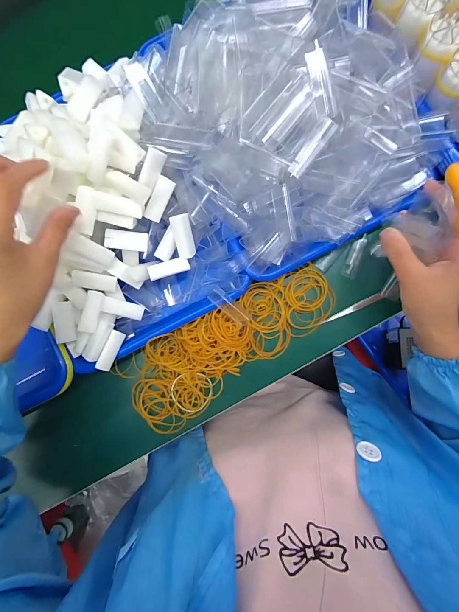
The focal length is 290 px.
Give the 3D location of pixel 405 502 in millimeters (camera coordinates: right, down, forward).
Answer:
(130, 145, 215)

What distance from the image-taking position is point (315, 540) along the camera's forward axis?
205 millimetres

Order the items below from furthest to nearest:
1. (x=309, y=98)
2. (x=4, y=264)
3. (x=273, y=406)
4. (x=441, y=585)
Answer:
(x=273, y=406) → (x=309, y=98) → (x=4, y=264) → (x=441, y=585)

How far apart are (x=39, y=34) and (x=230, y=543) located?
5.948 ft

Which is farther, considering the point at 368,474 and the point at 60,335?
the point at 60,335

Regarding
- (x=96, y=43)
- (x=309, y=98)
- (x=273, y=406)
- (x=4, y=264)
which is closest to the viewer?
(x=4, y=264)

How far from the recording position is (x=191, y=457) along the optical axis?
29.9 centimetres

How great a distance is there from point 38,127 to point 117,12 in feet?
5.144

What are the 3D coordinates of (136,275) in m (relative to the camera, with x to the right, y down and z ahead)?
(-0.102, -0.034, 0.319)

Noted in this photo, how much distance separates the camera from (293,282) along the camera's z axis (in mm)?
357

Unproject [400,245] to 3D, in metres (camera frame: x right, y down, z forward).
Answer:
(0.164, -0.058, 0.279)

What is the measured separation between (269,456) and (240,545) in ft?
0.245

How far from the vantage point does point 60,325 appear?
1.079 feet

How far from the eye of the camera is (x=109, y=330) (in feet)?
1.086

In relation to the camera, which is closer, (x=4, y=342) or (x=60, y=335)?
(x=4, y=342)

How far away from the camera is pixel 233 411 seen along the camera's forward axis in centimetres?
40.2

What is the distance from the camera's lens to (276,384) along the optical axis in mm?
467

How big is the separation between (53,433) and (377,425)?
0.413m

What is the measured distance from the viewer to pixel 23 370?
12.78 inches

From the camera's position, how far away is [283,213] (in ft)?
1.058

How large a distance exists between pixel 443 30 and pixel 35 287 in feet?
1.481

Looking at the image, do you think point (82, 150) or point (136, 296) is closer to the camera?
point (82, 150)

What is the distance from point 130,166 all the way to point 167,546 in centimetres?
33.6
